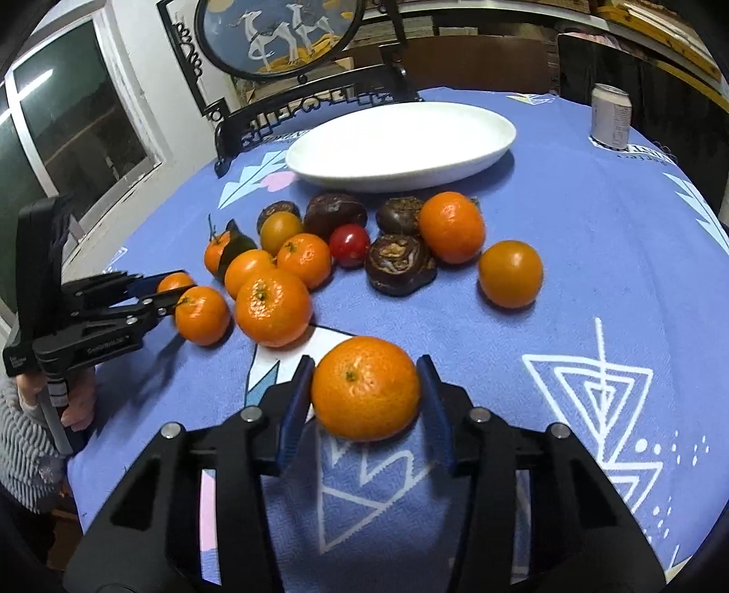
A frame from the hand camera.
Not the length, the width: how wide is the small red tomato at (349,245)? ~2.6 centimetres
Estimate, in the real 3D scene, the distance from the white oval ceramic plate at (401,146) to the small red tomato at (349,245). ~19.4 centimetres
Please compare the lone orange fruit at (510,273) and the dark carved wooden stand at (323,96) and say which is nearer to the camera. the lone orange fruit
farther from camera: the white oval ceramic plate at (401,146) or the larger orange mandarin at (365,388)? the white oval ceramic plate
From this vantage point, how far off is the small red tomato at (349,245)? ~17.8 centimetres
